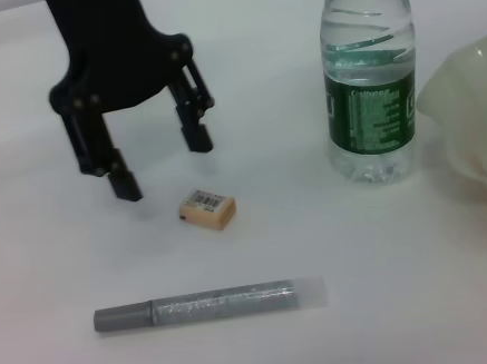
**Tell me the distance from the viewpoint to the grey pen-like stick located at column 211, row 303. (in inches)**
Roughly 15.0 in

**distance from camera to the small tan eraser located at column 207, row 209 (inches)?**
Roughly 17.4 in

